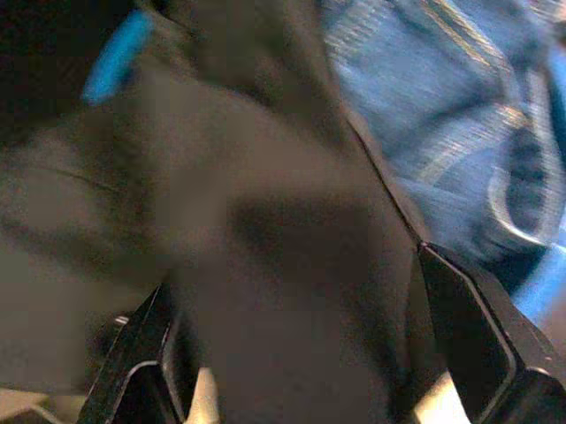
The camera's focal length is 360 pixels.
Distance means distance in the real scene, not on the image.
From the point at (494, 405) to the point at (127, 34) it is 24.6 centimeters.
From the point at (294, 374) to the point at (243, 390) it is 1.4 centimeters.
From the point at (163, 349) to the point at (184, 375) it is 1.0 centimeters.
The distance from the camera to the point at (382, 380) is 10.1 centimeters.
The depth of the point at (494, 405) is 7.2 centimeters.
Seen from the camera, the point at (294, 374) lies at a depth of 9.2 centimeters.
